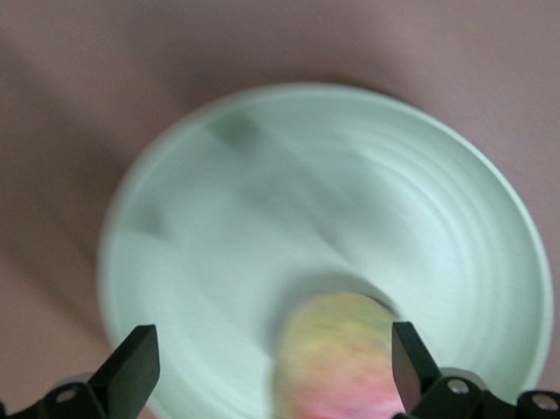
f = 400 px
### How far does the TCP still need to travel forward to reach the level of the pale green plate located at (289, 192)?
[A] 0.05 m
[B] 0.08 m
[A]

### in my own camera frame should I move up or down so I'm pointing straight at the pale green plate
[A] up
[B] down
[A]

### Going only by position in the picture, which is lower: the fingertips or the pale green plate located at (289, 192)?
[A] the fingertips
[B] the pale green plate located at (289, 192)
[A]

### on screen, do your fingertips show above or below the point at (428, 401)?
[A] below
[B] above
[B]

